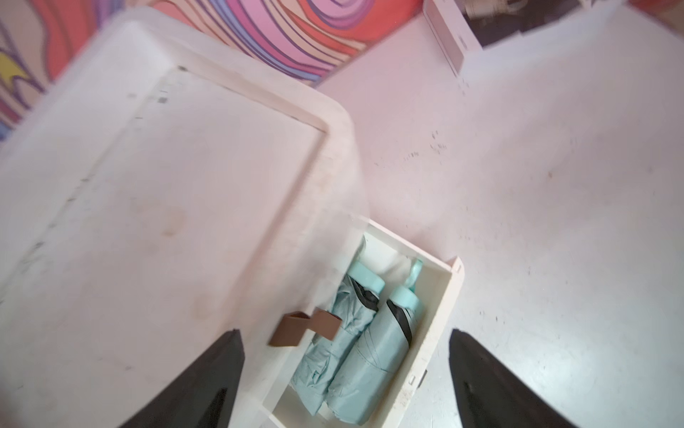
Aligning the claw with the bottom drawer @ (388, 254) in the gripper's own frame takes 0.068 m right and 0.130 m down.
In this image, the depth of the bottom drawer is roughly 0.360 m.
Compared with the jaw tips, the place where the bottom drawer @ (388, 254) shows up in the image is higher.
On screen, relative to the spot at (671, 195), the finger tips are lower.
